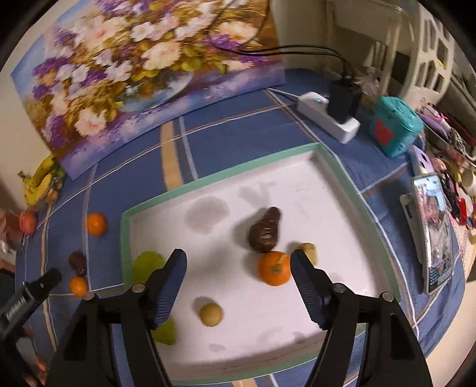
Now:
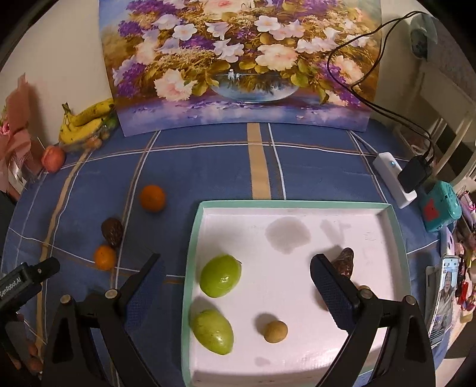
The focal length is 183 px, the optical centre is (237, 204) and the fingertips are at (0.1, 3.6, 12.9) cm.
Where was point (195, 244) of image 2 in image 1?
[128, 252]
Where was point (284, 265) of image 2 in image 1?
[208, 246]
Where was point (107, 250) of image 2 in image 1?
[77, 279]
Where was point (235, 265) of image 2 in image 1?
[162, 260]
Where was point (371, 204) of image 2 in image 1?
[294, 150]
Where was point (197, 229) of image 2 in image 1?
[127, 238]
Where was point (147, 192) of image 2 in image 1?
[90, 221]
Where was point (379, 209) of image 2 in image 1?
[308, 152]
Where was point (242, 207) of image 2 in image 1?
[158, 203]
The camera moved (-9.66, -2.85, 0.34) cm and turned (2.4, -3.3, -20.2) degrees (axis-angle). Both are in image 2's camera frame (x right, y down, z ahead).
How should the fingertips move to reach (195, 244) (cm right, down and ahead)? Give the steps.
In image 1: (128, 252)
Lens distortion: too large to triangulate
Estimated depth ≈ 20.1 cm
Right of the camera ≈ -4.8 cm
Down from the camera ≈ 4.6 cm
Offset = (right, down, depth) − fingertips = (-4.8, 4.6, 20.1) − (0.1, 3.6, 12.9) = (-4.9, 1.0, 7.2) cm
Would the fingertips close on that exact spot? no
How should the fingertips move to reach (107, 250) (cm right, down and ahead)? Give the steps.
In image 1: (77, 279)
Lens distortion: too large to triangulate
Estimated depth ≈ 19.7 cm
Right of the camera ≈ -17.7 cm
Down from the camera ≈ 6.3 cm
Offset = (right, down, depth) − fingertips = (-17.7, 6.3, 19.7) − (0.1, 3.6, 12.9) = (-17.8, 2.7, 6.8) cm
Would the fingertips close on that exact spot? no
